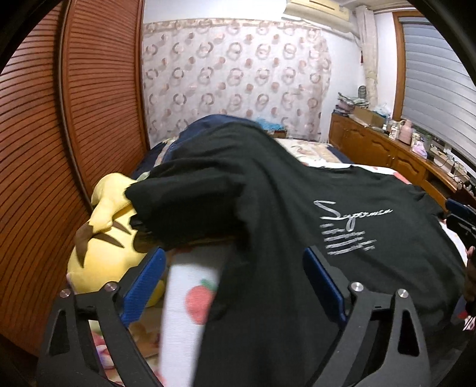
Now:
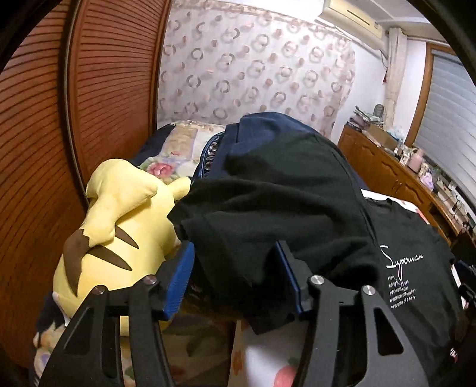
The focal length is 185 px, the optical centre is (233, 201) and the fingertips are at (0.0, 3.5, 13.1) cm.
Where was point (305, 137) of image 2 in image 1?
[225, 125]
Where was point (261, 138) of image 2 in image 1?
[195, 135]
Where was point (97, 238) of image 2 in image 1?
[98, 226]
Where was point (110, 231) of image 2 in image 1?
[108, 221]
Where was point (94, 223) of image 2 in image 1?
[96, 217]
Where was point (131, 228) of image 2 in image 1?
[124, 220]
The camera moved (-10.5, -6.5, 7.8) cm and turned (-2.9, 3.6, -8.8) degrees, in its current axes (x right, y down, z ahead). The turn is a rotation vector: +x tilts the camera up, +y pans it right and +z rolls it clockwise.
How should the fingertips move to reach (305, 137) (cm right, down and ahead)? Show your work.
Match in image 1: (225, 125)
Lens distortion: too large to triangulate
Estimated depth ≈ 20.7 cm
Right of the camera ≈ 9.0 cm
Down from the camera ≈ -7.9 cm
Offset = (right, down, depth) − fingertips = (9.0, -7.9, 20.7) − (0.0, 3.5, 13.1) = (9.0, -11.4, 7.6) cm
Between the fingers? no
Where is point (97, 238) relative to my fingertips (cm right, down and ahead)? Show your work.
Match in image 1: (98, 226)
Lens distortion: too large to triangulate
Estimated depth ≈ 22.6 cm
Right of the camera ≈ -21.4 cm
Down from the camera ≈ 5.9 cm
Offset = (right, down, depth) − fingertips = (-21.4, 5.9, 22.6) − (0.0, 3.5, 13.1) = (-21.4, 2.4, 9.5) cm
Between the fingers? no
